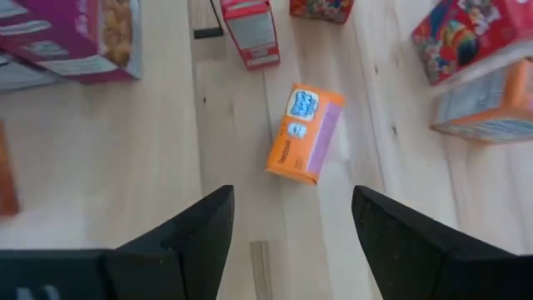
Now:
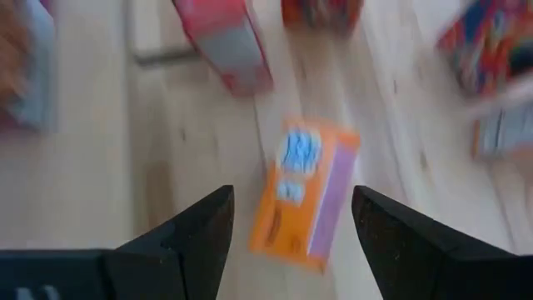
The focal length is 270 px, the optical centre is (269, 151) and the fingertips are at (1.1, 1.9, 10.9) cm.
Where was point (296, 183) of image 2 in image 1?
[300, 124]
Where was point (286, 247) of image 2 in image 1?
[293, 164]
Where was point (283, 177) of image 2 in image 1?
[291, 120]
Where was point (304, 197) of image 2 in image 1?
[305, 133]
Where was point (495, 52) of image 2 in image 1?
[450, 45]
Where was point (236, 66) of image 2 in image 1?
[254, 44]
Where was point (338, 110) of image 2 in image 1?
[330, 83]
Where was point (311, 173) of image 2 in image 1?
[310, 118]
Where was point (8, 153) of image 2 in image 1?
[114, 97]
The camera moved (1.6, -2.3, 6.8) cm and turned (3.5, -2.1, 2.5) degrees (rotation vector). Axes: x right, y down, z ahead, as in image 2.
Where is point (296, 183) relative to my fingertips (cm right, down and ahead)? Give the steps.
Same point in image 1: (300, 124)
Lens distortion: small
With the camera's turn undone = (300, 124) rotated by (-3.5, 2.1, -2.5) degrees = (309, 139)
Disparity in y = 139 - 183 = -44 px
Pixels from centre = 139 - 151 = -12 px
Depth = (focal length * move down - pixels from centre * move ahead) / disparity = (270 * (-2.3) - (-12) * 6.8) / (-44) = (-621 - (-81.6)) / (-44) = -539.4 / (-44) = 12.3 cm
Right of the camera = (x - centre x) * depth / focal length = (296 - 269) * 12.3 / 270 = 1.2 cm
Down from the camera = (y - centre y) * depth / focal length = (183 - 151) * 12.3 / 270 = 1.5 cm
From the fingertips = (right, down, depth) - fingertips = (1.2, 1.5, 12.3) - (1.1, 1.9, 10.9) = (0.1, -0.4, 1.4) cm
If I closed now, would that point be between the fingertips? maybe
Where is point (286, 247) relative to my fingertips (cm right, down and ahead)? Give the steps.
Same point in image 1: (293, 164)
Lens distortion: small
With the camera's turn undone = (293, 164) rotated by (-3.5, 2.1, -2.5) degrees = (304, 179)
Disparity in y = 179 - 247 = -68 px
Pixels from centre = 179 - 151 = 28 px
Depth = (focal length * move down - pixels from centre * move ahead) / disparity = (270 * (-2.3) - 28 * 6.8) / (-68) = (-621 - 190.4) / (-68) = -811.4 / (-68) = 11.9 cm
Right of the camera = (x - centre x) * depth / focal length = (286 - 269) * 11.9 / 270 = 0.7 cm
Down from the camera = (y - centre y) * depth / focal length = (247 - 151) * 11.9 / 270 = 4.2 cm
From the fingertips = (right, down, depth) - fingertips = (0.7, 4.2, 11.9) - (1.1, 1.9, 10.9) = (-0.4, 2.3, 1.0) cm
If I closed now, would that point be between the fingertips? no
